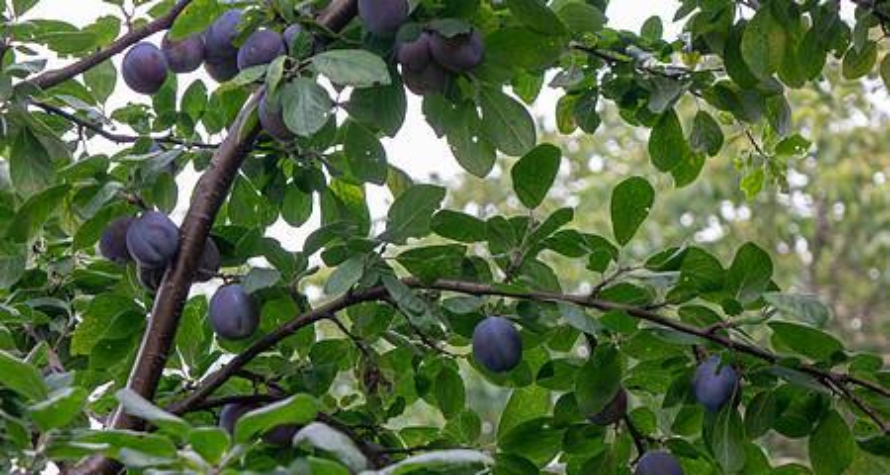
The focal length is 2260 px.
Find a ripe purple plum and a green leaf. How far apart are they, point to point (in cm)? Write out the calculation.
Ripe purple plum: at (153, 240), depth ≈ 177.9 cm
Green leaf: at (275, 416), depth ≈ 139.1 cm
Offset across the image ≈ 16.5 cm
Depth offset = 177.9 - 139.1 = 38.8 cm
Straight-line distance = √(offset across the image² + depth offset²) = √(16.5² + 38.8²) = 42.2 cm
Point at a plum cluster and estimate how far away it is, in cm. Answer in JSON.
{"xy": [204, 52], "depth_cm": 192.4}
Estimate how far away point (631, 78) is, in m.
2.016
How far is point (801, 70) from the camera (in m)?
1.997
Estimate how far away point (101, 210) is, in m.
1.842
